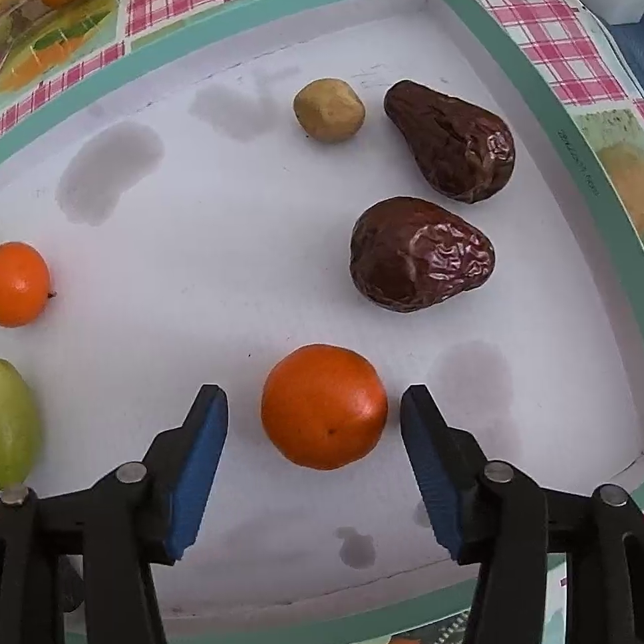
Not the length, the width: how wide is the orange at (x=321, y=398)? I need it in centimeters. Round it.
4 cm
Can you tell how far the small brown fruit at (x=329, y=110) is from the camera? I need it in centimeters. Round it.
13 cm
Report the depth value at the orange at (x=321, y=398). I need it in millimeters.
104 mm
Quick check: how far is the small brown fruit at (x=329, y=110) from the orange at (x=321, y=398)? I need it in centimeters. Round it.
10 cm
